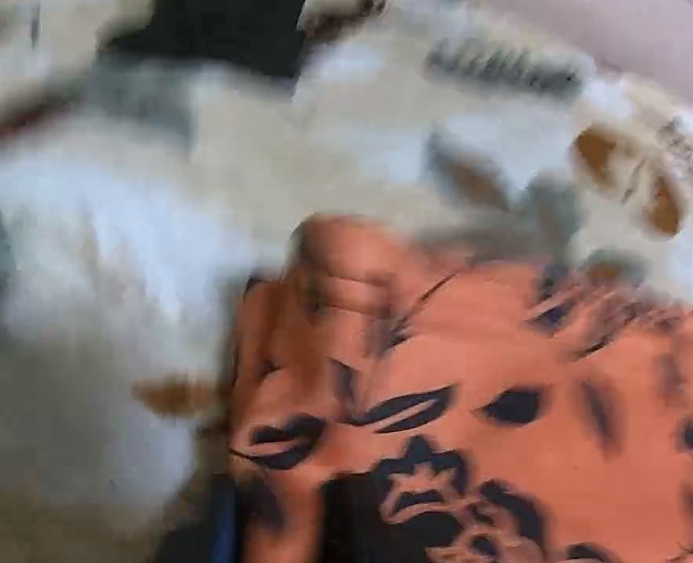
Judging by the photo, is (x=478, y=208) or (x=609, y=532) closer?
(x=609, y=532)

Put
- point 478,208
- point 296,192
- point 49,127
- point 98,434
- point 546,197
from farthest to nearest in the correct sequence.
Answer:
point 546,197 → point 478,208 → point 296,192 → point 49,127 → point 98,434

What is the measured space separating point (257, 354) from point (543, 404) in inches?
3.34

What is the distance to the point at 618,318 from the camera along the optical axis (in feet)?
0.550

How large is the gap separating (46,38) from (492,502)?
13.30 inches

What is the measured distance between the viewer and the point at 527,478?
0.117 meters

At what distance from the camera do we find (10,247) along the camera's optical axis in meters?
0.111

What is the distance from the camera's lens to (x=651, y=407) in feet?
0.493

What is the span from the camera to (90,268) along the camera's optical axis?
0.122m

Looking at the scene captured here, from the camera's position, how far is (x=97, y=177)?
0.455 ft

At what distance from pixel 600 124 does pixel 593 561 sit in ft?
1.232

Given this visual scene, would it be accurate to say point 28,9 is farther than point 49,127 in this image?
Yes

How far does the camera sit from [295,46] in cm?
28.0

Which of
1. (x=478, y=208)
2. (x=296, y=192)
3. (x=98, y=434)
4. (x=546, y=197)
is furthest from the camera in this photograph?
(x=546, y=197)

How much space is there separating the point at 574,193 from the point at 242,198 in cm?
21.3

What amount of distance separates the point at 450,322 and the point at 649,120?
18.37 inches

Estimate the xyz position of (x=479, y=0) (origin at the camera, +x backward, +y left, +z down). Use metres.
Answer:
(-0.421, -0.141, -0.290)

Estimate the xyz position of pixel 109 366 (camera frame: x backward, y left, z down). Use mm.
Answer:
(-114, 62, 21)

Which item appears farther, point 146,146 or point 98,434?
point 146,146

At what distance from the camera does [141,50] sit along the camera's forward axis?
0.764 feet

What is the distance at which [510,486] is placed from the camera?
0.114 m

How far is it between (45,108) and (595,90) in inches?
18.04

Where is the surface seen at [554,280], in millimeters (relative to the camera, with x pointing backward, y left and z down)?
(-167, -77, -3)
